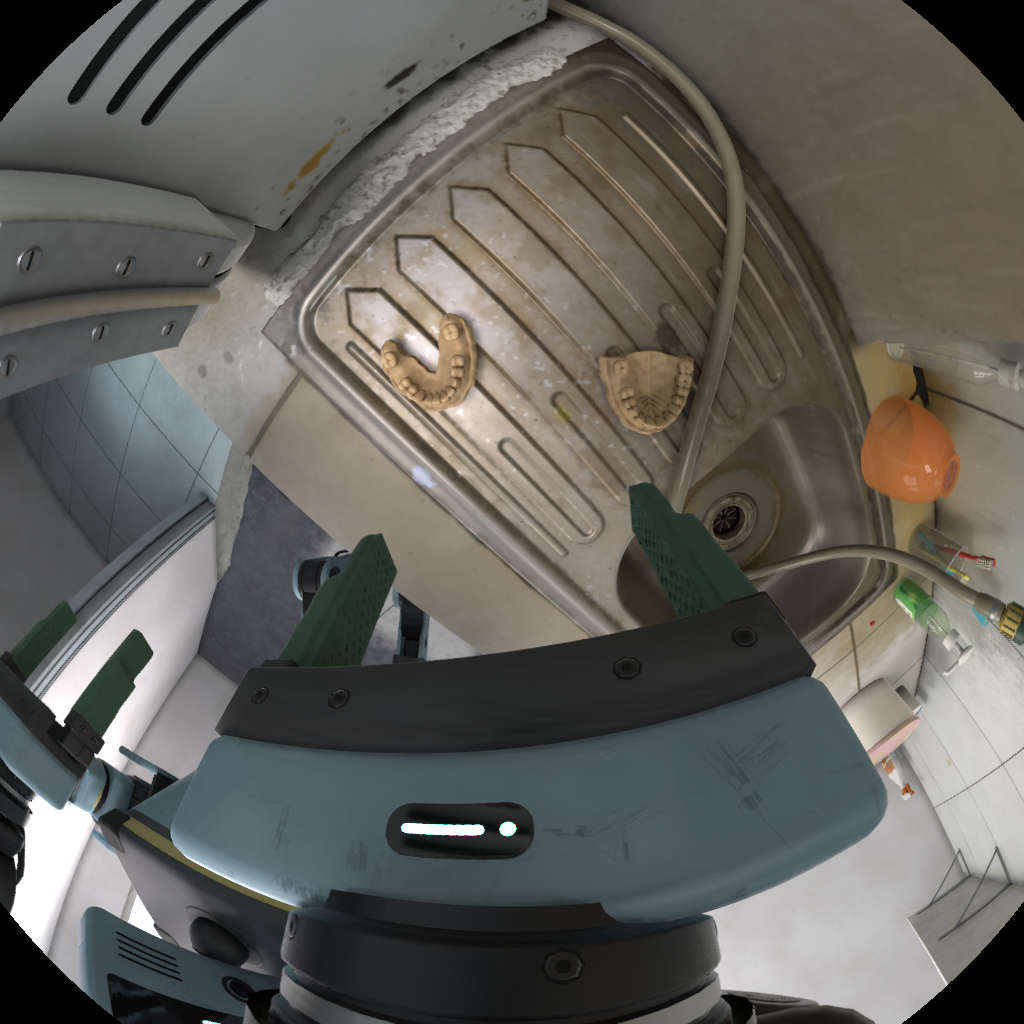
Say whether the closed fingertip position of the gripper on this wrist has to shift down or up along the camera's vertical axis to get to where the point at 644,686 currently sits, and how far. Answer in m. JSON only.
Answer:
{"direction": "down", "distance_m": 0.018}

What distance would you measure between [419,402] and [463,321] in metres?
0.072

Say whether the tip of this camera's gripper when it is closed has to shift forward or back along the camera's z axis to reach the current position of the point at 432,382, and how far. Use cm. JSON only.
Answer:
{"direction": "forward", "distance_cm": 13.3}

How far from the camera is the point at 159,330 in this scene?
0.408 ft

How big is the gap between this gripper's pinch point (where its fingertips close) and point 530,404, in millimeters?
185

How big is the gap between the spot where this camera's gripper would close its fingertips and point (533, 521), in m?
0.204

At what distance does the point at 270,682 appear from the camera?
6.5cm

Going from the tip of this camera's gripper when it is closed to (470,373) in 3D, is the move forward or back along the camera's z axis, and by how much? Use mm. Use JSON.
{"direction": "forward", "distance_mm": 129}

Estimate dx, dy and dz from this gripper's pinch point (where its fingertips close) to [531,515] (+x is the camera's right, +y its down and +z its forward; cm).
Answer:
(2.0, -0.5, 20.2)

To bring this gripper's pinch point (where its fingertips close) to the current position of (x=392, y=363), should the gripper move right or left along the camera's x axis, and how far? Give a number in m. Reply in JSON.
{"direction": "left", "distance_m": 0.087}

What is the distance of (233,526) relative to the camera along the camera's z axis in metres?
1.203

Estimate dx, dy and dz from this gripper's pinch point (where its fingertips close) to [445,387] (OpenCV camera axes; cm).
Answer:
(-4.8, -10.2, 12.9)

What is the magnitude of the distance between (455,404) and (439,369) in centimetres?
3.1

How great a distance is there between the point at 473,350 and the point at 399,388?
0.063m

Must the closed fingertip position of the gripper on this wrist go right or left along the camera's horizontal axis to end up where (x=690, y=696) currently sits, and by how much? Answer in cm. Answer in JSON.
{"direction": "right", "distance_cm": 2.8}

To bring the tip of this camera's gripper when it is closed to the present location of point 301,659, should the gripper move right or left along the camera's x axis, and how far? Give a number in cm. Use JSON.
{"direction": "left", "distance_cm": 5.4}

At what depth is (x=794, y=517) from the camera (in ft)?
1.619

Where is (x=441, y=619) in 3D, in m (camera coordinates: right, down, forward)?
(-0.076, 0.117, 0.405)

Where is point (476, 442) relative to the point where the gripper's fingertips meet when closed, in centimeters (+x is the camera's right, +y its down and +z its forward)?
(-2.7, -6.6, 16.8)

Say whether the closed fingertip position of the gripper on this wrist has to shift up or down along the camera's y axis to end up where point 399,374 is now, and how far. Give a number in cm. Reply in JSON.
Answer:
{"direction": "up", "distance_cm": 11.3}
